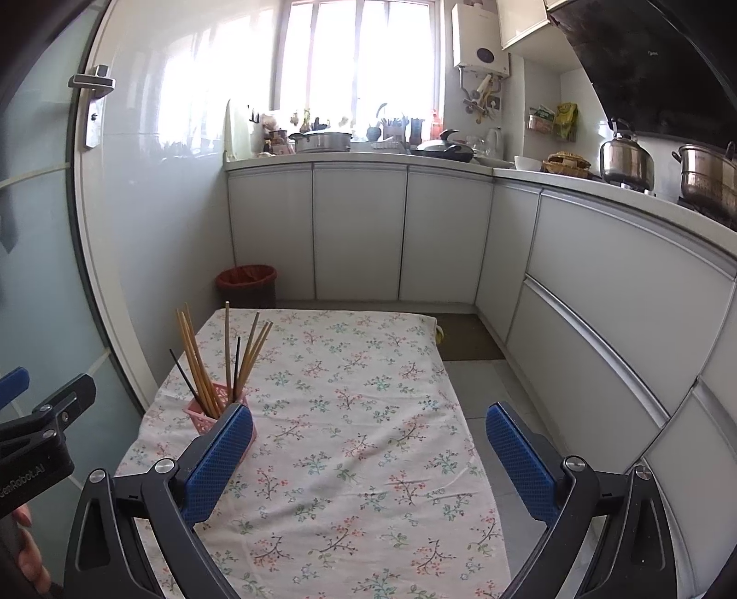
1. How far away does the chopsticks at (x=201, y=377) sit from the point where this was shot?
370 mm
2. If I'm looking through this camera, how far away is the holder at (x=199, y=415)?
330 mm
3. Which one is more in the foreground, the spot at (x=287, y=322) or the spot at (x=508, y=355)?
The spot at (x=287, y=322)
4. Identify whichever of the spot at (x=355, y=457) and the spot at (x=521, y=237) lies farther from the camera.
The spot at (x=521, y=237)
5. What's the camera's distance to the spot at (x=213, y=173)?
904 mm
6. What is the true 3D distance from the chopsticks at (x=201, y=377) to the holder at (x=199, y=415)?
63 mm
